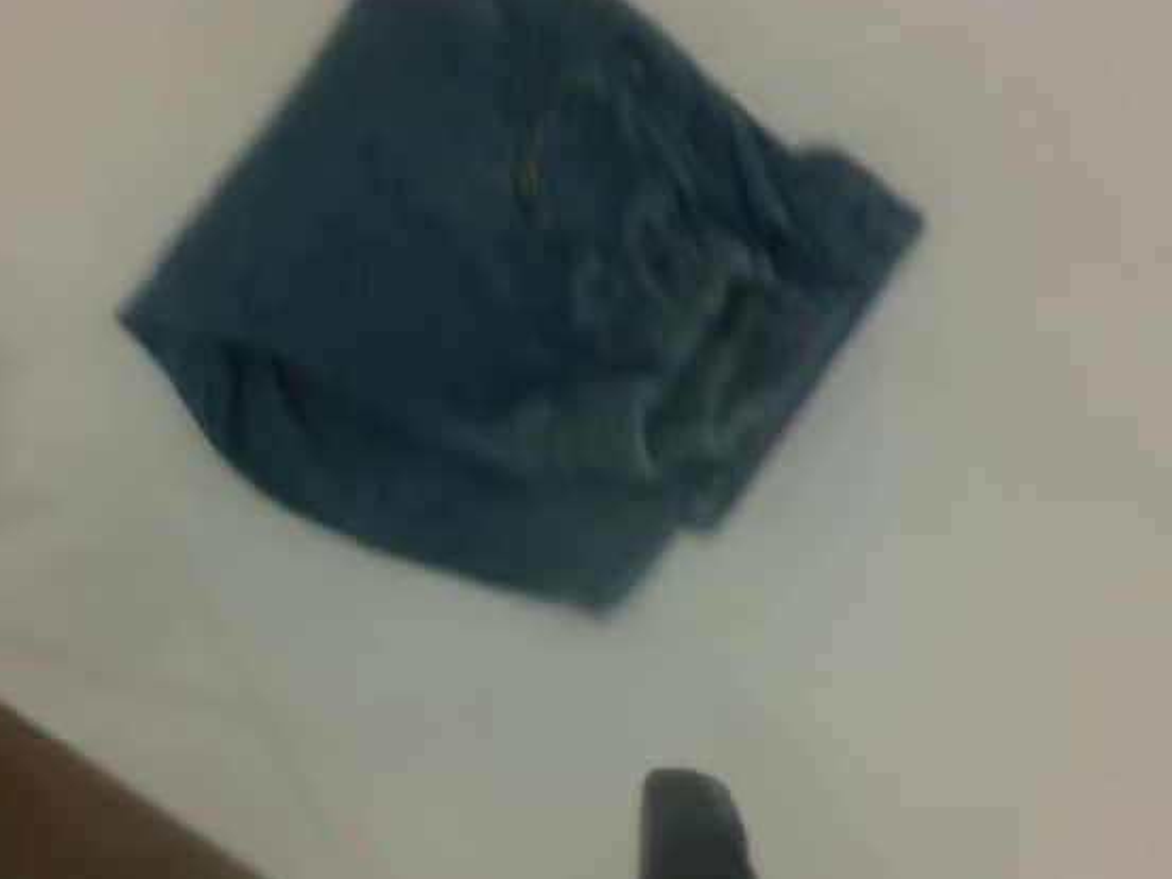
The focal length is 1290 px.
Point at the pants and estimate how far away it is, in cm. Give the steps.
Location: (512, 289)
Endpoints: (270, 125), (758, 464)
Size in pixels = sqrt((758 - 270)^2 + (464 - 125)^2) = 594 px
Real size: about 27.7 cm
Depth = focal length * real size / size in pixels = 1290 * 27.7 / 594 = 60.2 cm
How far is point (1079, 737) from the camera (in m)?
0.536
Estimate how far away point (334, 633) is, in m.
0.550
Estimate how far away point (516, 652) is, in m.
0.548
